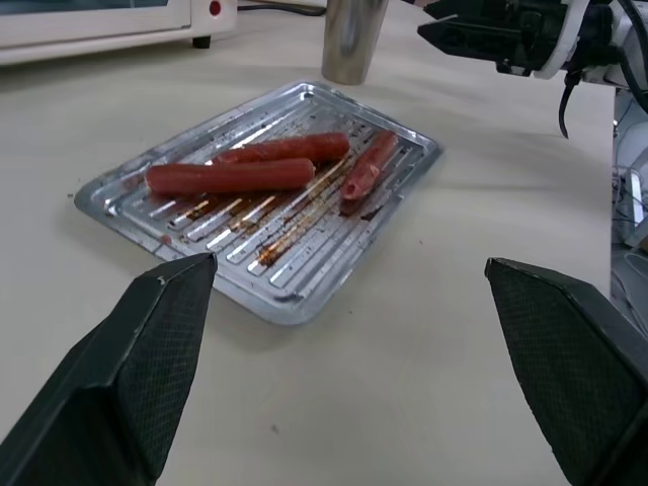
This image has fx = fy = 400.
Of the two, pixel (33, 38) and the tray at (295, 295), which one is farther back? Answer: Pixel (33, 38)
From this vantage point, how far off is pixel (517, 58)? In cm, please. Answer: 31.1 centimeters
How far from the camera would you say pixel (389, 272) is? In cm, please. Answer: 20.9 centimeters
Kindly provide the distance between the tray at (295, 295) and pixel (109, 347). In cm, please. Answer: 12.9 centimeters
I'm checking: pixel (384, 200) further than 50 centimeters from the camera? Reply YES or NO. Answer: NO
